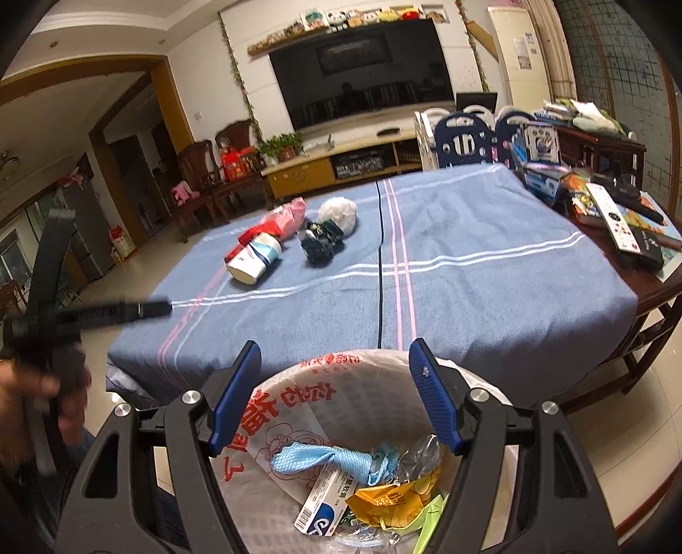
Between the point at (377,295) and the point at (265,154), the one that lies farther from the camera is the point at (265,154).
Of the point at (246,278) and the point at (506,245), the one with the larger depth is the point at (246,278).
Measured from the camera, the farther of the point at (321,328) and the point at (323,102) is the point at (323,102).
Measured point to point, the point at (377,295) and the point at (323,102) are 2617 mm apart.
As far as I can tell, the point at (380,97) is 2134 mm from the camera.
